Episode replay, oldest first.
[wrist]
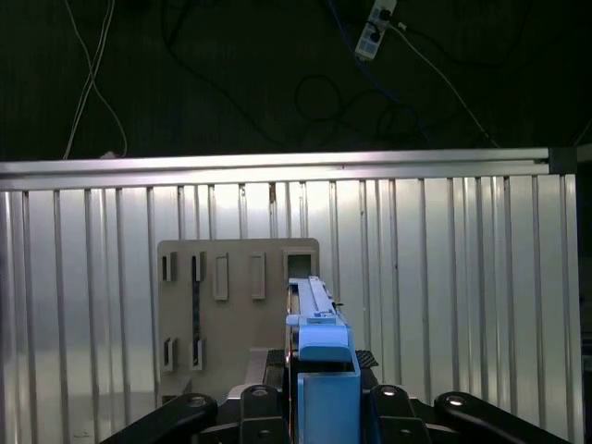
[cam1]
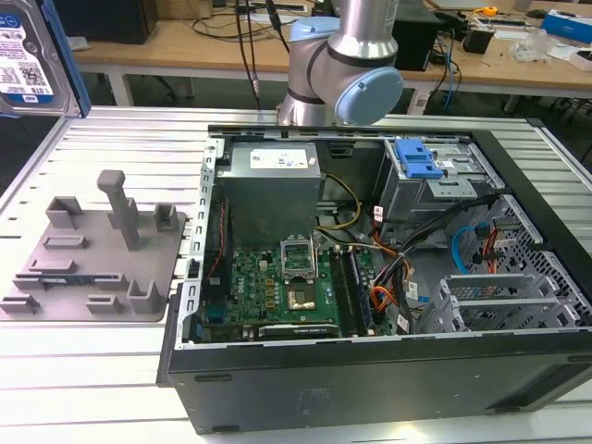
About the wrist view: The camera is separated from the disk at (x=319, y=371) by 13 cm.
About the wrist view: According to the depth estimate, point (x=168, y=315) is 47 cm from the camera.
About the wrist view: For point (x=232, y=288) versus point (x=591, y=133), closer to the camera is point (x=232, y=288).
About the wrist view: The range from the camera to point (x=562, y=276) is 50 cm.
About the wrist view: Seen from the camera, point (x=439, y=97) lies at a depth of 133 cm.
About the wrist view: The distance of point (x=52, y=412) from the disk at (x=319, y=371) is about 51 cm.
